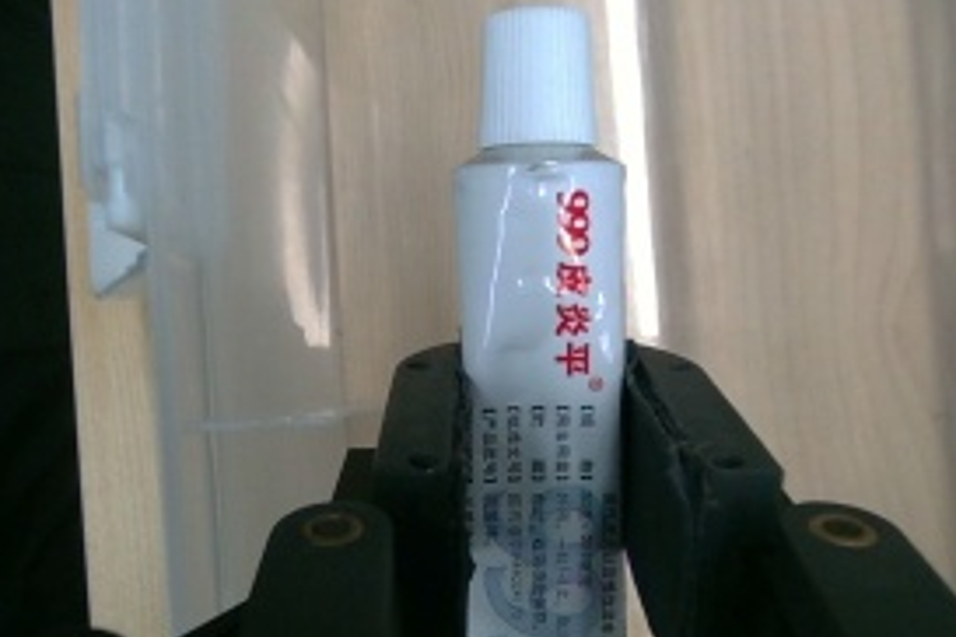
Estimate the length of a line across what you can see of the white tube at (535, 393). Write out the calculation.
Physical size ≈ 1.9 cm
Endpoints: (467, 393), (621, 393)
Size in the image = 621 - 467 = 154 px
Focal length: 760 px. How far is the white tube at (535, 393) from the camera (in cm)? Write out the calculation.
Distance = focal length × physical size / size in the image = 760 × 1.9 / 154 = 9.4 cm
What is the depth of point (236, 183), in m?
0.218
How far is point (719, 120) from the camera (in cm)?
21.5
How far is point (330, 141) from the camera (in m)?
0.218
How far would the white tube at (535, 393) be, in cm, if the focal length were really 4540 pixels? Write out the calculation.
Distance = focal length × physical size / size in the image = 4540 × 1.9 / 154 = 56.0 cm
